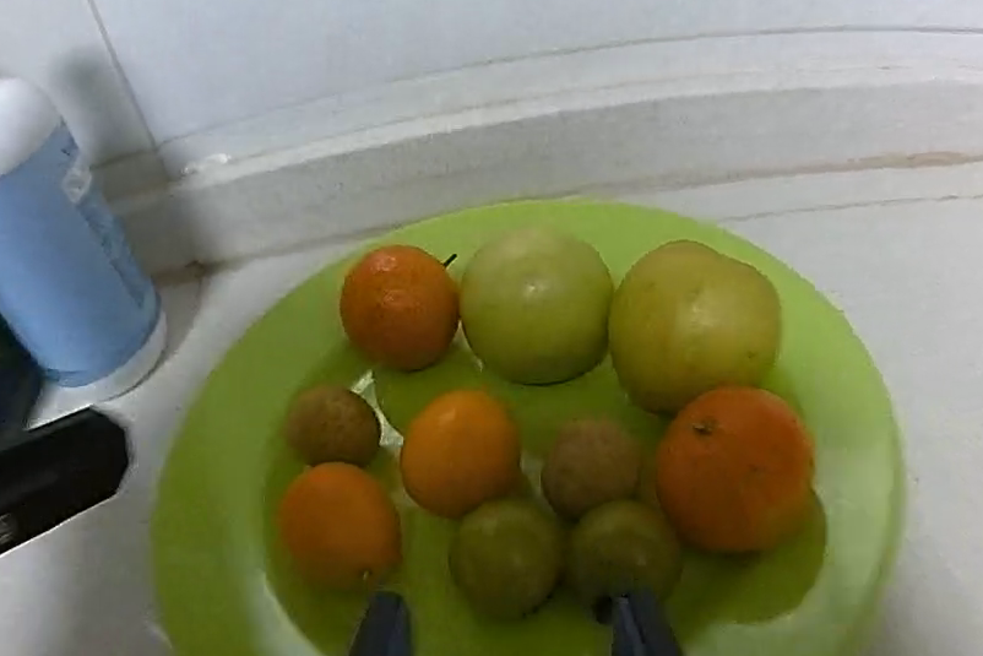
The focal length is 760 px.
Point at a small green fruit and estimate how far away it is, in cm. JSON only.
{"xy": [505, 556], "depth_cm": 17.8}
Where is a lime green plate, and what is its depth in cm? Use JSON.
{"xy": [858, 547], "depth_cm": 17.1}
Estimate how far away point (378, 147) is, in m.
0.297
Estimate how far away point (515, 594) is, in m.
0.178
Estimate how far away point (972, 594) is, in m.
0.173
